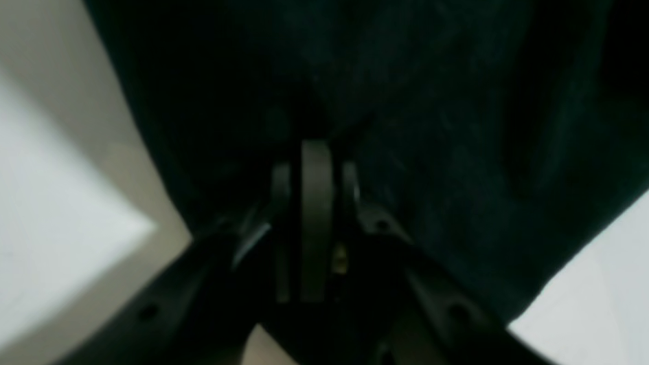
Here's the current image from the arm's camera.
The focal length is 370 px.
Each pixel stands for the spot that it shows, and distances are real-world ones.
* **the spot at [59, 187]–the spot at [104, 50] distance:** 3.9 centimetres
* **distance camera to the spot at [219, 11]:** 10.5 centimetres
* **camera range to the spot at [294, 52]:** 11.5 centimetres
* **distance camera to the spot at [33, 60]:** 9.4 centimetres
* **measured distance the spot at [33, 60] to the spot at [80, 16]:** 1.7 centimetres
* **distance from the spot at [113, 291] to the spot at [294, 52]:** 8.6 centimetres
